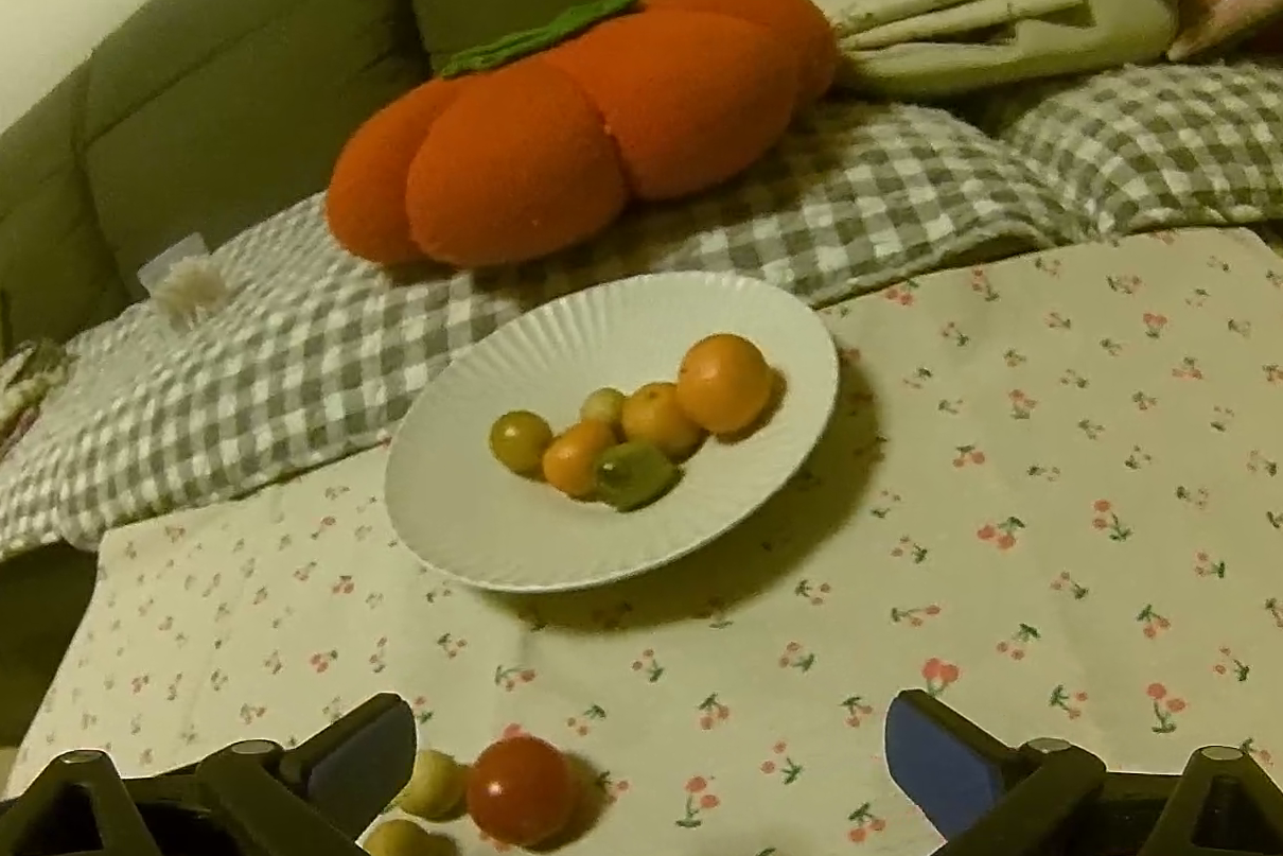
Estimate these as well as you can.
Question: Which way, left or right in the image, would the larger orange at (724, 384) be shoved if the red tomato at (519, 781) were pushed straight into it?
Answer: Right

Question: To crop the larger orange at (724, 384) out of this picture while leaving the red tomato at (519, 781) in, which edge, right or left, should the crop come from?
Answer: Right

